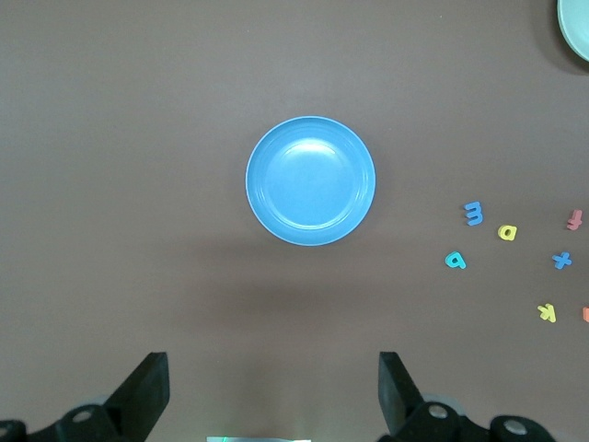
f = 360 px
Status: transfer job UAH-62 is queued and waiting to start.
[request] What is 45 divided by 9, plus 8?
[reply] It's 13
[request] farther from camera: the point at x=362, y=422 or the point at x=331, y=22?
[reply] the point at x=362, y=422
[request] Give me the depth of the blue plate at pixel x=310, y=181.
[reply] 0.563 m
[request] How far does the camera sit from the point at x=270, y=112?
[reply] 0.549 m
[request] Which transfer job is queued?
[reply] UAH-62
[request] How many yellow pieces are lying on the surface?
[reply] Two yellow pieces
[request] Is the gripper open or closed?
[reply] It's open
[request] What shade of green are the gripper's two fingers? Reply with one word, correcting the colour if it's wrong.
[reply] Black
